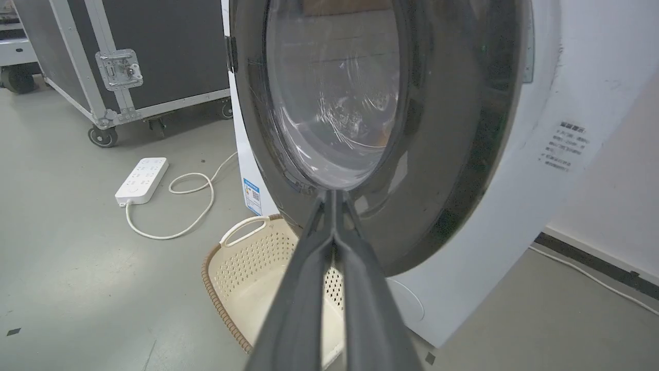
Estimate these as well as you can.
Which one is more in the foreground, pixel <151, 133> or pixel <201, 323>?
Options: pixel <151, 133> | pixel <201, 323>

pixel <201, 323>

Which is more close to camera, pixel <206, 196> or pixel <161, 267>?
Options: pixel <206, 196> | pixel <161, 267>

pixel <161, 267>

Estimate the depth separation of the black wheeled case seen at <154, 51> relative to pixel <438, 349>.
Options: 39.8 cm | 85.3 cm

39.8 cm

